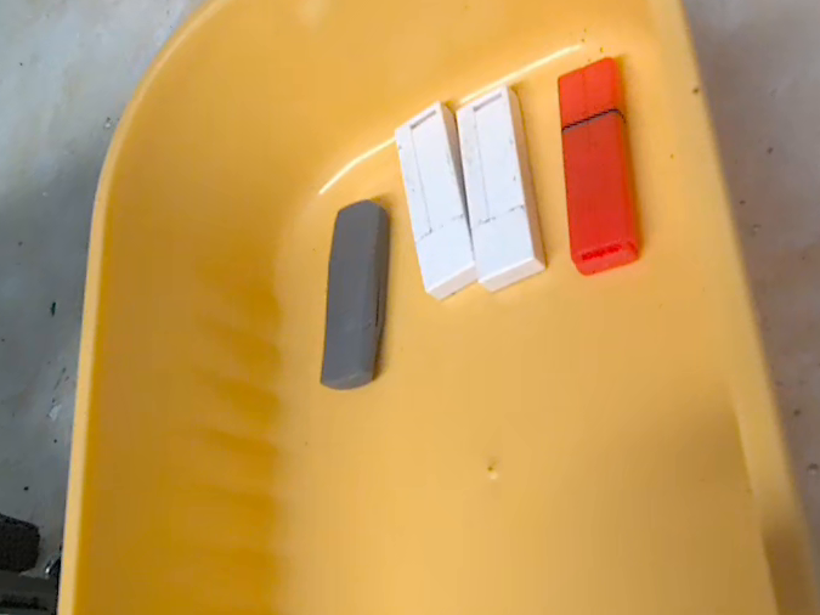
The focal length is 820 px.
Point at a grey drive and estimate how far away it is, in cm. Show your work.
Position in the image: (355, 291)
Opposite edges: (350, 389), (363, 201)
Apparent size = √((363 − 350)² + (389 − 201)²) = 188 px
True size ≈ 5.6 cm
Distance from the camera = focal length × true size / apparent size = 820 × 5.6 / 188 = 24.4 cm
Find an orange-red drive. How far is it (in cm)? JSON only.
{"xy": [600, 167], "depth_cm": 20.9}
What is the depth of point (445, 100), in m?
0.249
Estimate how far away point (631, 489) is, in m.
0.190
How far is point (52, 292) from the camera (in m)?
0.346
